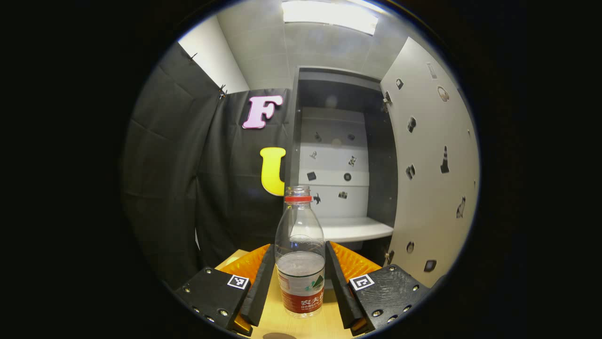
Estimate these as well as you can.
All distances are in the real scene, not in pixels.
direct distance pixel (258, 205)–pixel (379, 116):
80.0 centimeters
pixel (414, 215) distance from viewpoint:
28.3 centimeters
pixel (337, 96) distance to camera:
54.8 centimeters
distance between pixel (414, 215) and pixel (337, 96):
57.0 centimeters
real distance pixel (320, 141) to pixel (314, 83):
31.2 centimeters
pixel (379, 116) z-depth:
52.2 centimeters
